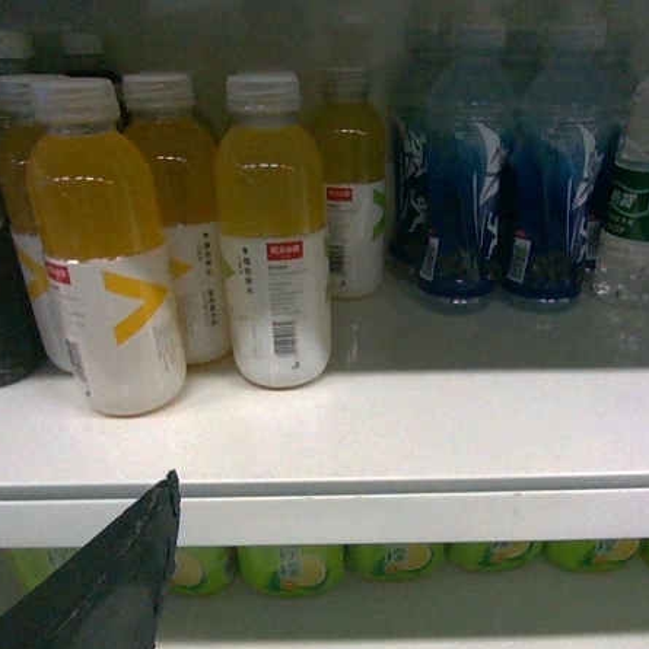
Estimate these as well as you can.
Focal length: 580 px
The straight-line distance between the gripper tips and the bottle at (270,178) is 26.5 cm.
